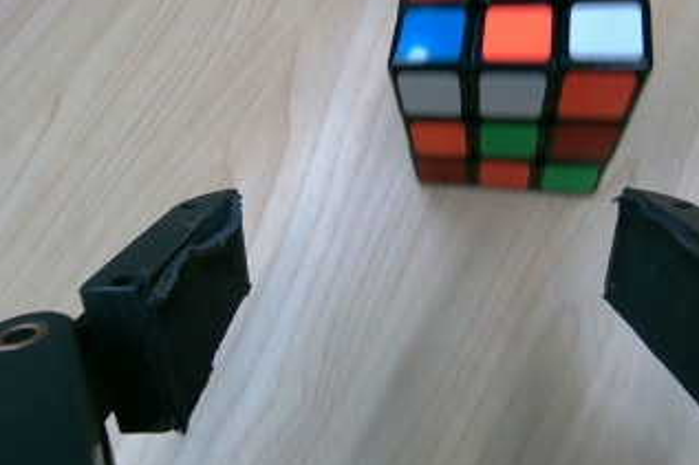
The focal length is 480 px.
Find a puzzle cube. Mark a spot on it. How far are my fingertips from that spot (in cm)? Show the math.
Where the fingertips would meet: pixel (437, 237), depth ≈ 11.2 cm
Puzzle cube: pixel (521, 76), depth ≈ 10.4 cm
Forward = object depth − fingertip depth = 10.4 − 11.2 = -0.8 cm
Right of the fingertips ≈ 1.8 cm
Down from the fingertips ≈ -3.5 cm
Straight-line distance = √(forward² + right² + down²) = √((-0.8)² + 1.8² + (-3.5)²) = 4.0 cm
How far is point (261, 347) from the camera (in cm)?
14.6
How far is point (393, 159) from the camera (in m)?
0.164
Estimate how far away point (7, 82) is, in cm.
22.1
